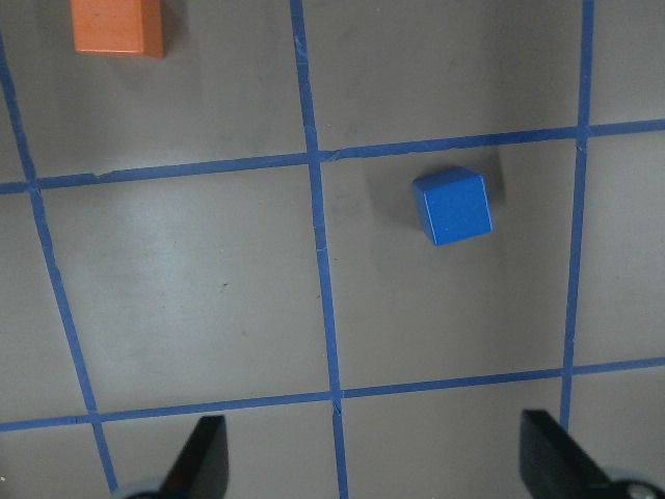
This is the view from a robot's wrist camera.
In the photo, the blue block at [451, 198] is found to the right of the gripper.
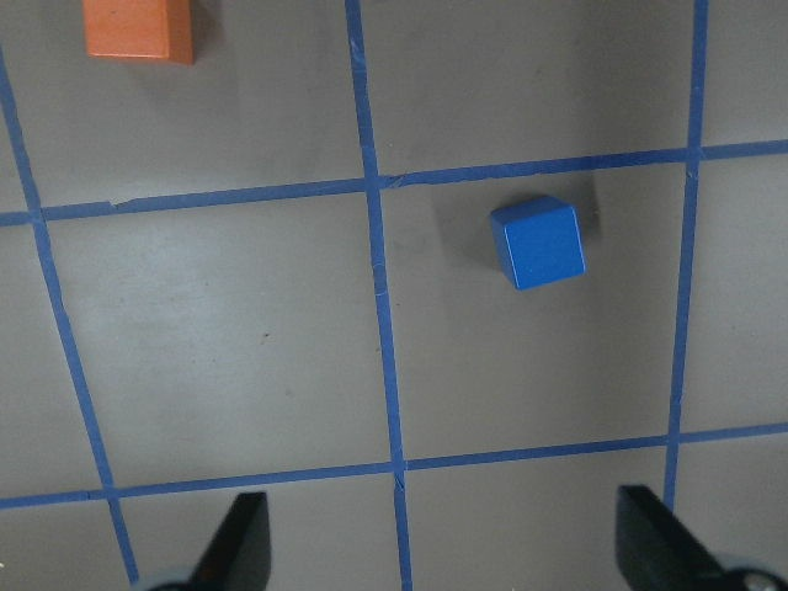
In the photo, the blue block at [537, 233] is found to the right of the gripper.
